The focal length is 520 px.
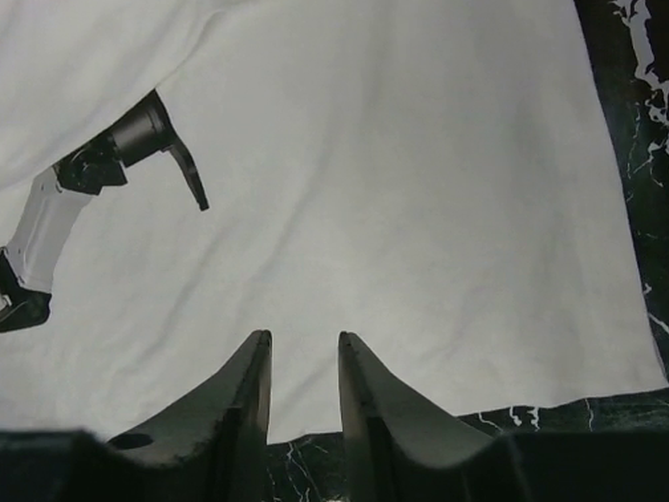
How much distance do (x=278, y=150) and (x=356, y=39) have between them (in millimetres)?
66

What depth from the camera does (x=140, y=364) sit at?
1.157 feet

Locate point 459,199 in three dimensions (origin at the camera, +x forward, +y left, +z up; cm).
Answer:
(25.0, -5.9, 2.4)

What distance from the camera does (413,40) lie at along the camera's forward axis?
9.26 inches

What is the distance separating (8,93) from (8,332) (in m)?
0.186

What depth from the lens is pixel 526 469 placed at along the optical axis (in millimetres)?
33

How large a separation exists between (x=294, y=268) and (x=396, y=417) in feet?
0.681

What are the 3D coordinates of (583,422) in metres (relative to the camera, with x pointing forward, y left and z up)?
(0.265, -0.126, -0.087)

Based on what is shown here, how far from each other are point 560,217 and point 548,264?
23 mm

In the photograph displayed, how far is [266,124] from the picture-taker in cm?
26.9

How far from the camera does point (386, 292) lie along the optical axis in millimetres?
277

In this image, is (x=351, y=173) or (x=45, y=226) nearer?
(x=351, y=173)

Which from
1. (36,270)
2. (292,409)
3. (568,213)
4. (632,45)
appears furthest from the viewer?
(36,270)

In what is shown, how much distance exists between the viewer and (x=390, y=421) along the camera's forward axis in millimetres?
84

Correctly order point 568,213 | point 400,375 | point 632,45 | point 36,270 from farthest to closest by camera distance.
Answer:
point 36,270
point 400,375
point 568,213
point 632,45

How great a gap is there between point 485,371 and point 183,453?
23.2cm

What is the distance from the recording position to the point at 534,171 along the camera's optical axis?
23.7cm

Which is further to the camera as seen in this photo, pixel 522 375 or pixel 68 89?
pixel 68 89

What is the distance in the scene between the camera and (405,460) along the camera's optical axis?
59mm

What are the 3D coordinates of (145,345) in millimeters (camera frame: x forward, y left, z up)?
(345, 129, -65)

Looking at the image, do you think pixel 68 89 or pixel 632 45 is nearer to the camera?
pixel 632 45

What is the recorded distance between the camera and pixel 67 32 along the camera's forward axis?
0.286 metres
